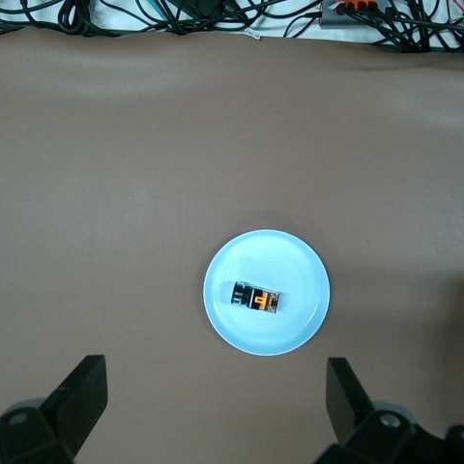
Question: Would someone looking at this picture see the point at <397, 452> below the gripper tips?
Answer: yes

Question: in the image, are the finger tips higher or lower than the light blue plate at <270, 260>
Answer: lower

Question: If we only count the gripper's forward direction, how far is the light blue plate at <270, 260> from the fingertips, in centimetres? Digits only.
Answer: 40.5

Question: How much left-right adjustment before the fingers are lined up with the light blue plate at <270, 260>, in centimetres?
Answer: 5.5 to the right

